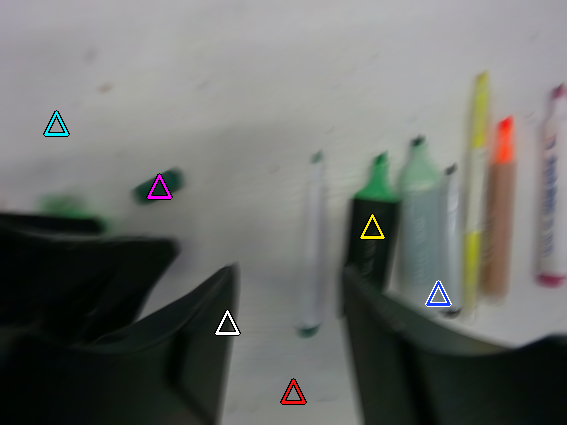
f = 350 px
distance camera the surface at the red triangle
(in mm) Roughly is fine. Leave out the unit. 219
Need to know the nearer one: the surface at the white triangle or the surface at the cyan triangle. surface at the white triangle
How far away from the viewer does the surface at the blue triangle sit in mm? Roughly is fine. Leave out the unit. 197
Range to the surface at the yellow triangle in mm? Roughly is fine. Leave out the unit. 198
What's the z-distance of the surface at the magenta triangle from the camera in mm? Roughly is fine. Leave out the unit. 225
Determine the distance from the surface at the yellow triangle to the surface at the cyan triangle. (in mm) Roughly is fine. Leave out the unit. 229
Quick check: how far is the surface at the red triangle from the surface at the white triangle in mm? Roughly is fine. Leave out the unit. 117
